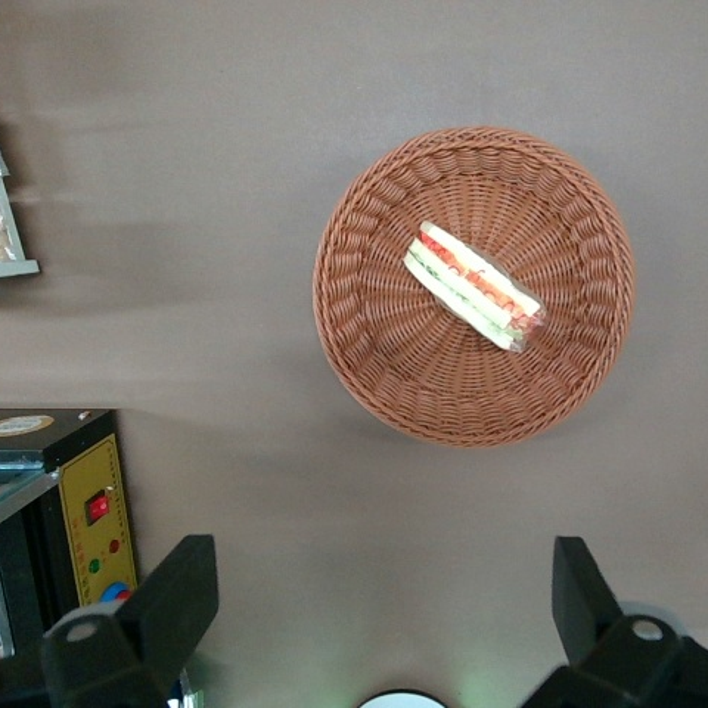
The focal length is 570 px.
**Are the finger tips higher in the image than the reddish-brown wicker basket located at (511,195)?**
no

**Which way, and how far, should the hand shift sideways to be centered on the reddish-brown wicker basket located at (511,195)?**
right: 8.9 cm

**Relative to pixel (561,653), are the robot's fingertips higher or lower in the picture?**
higher

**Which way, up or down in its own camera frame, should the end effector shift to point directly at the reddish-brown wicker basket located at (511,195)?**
up

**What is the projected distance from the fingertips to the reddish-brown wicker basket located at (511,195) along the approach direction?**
40.4 cm

